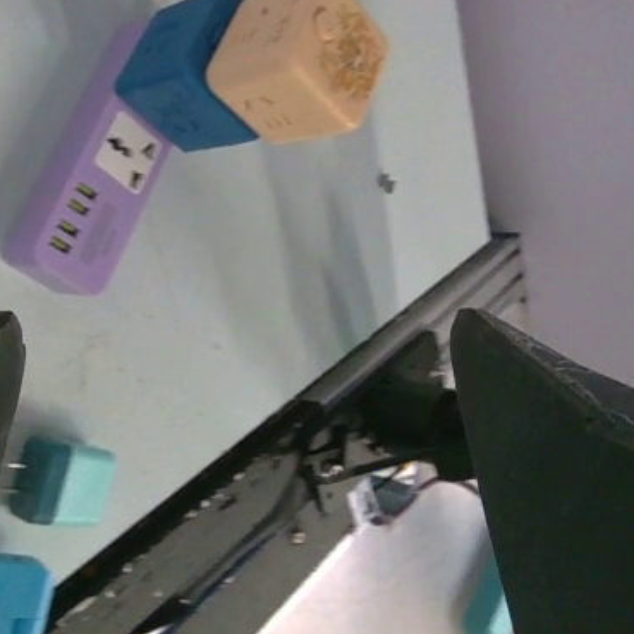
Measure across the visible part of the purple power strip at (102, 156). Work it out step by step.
Actual size ≈ 5.5 cm
Endpoints: (63, 136), (154, 184)
Apparent size = √((154 - 63)² + (184 - 136)²) = 103 px
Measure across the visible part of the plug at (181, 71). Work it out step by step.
Actual size ≈ 7.5 cm
Endpoints: (174, 6), (190, 149)
Apparent size = √((190 - 174)² + (149 - 6)²) = 144 px
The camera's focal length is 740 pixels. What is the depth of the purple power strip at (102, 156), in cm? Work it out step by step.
Depth = focal length × actual size / apparent size = 740 × 5.5 / 103 = 39.5 cm
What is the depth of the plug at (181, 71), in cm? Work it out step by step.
Depth = focal length × actual size / apparent size = 740 × 7.5 / 144 = 38.5 cm
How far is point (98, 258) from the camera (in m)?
0.384
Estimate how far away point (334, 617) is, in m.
0.591
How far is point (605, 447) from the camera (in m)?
0.084
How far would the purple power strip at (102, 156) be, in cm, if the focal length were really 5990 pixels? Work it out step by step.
Depth = focal length × actual size / apparent size = 5990 × 5.5 / 103 = 319.9 cm
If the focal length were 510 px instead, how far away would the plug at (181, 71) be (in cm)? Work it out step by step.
Depth = focal length × actual size / apparent size = 510 × 7.5 / 144 = 26.6 cm
